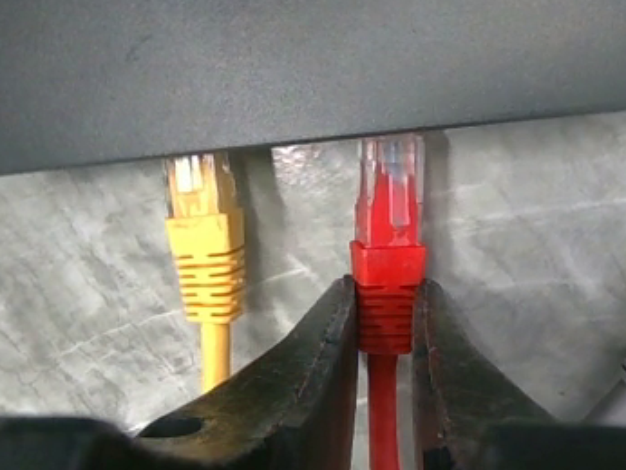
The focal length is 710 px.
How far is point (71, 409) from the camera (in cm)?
16.8
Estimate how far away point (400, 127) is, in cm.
12.2
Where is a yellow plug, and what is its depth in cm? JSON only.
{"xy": [205, 223], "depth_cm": 13.8}
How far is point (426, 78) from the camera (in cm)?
11.9
